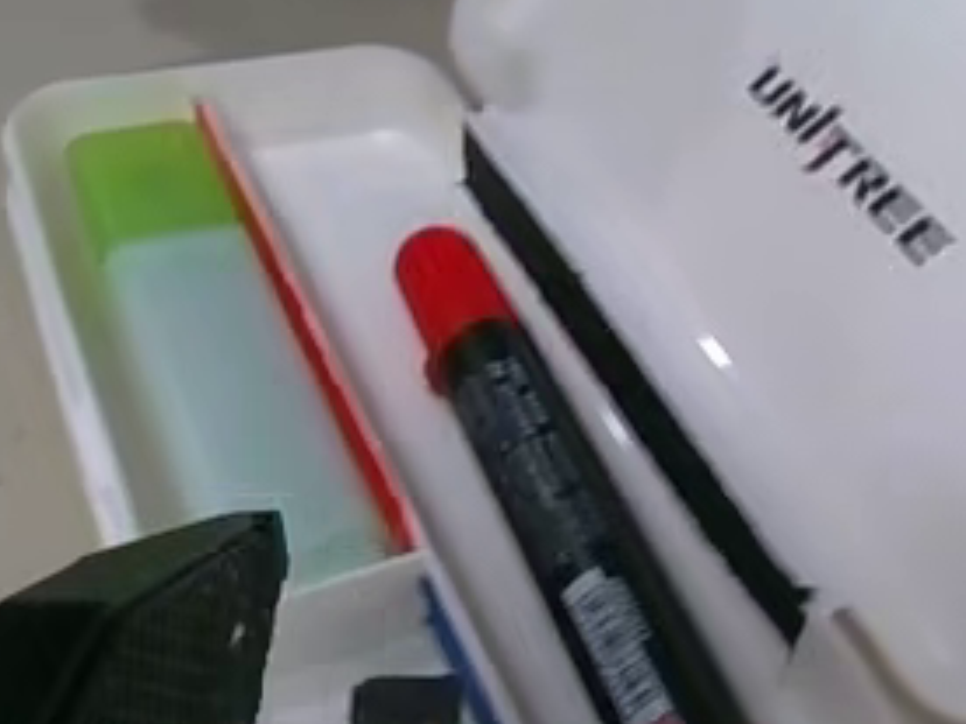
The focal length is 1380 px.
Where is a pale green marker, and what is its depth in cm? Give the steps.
Position in the image: (239, 424)
Opposite edges: (137, 392), (286, 322)
Size in the image = √((286 - 137)² + (392 - 322)²) = 165 px
True size ≈ 2.8 cm
Distance = focal length × true size / size in the image = 1380 × 2.8 / 165 = 23.4 cm
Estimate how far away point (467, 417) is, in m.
0.234
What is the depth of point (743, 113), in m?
0.243
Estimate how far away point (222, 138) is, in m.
0.270
